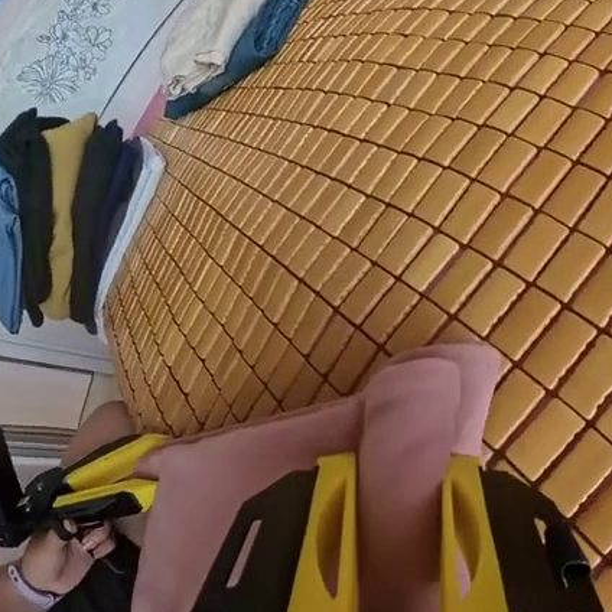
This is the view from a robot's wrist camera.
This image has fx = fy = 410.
> Could you estimate how far the spot at (276, 214) is from the camera, in cm?
Around 36.4 cm.
> What's the z-distance of the spot at (384, 143) from the camera, in cm?
The spot at (384, 143) sits about 30.5 cm away.
> What distance is the spot at (71, 277) from the camera at, in cm?
I'd estimate 64.1 cm.
> i need the depth for the spot at (191, 121)
Use cm.
Its depth is about 67.9 cm.
